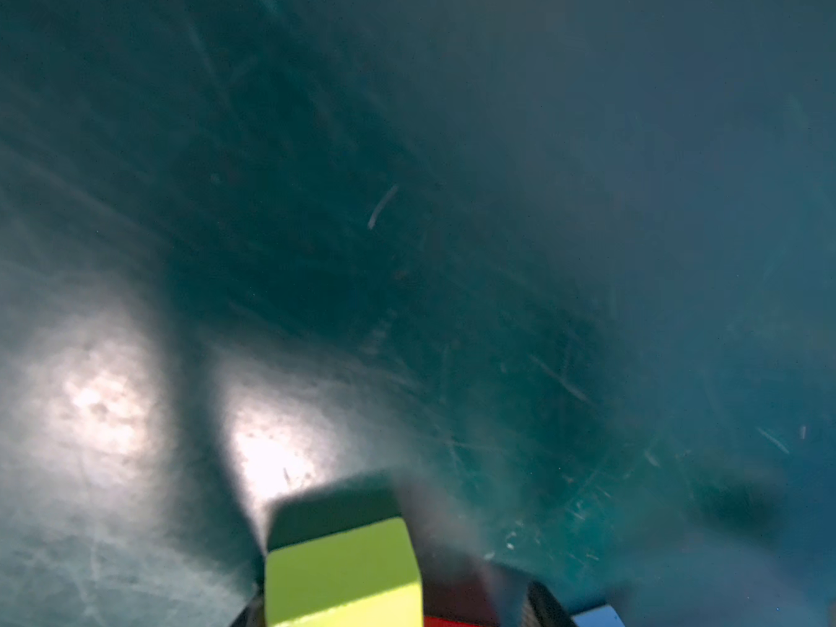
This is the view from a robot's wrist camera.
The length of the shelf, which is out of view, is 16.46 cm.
Depth estimate for the lime block seen at (345, 596), please.
About 7.9 centimeters

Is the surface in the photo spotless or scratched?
The surface is scratched and scuffed.

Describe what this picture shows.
A close view of a shiny, dark teal surface with marks and light reflections, with a lime block and small bits of red and blue objects along the bottom edge.

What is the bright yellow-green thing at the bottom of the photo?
It looks like a plain block with flat sides.

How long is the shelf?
The shelf is 16.46 cm long.

For the lime block seen at (345, 596), what's the left/right correction for the gripper?
1.1 centimeters left

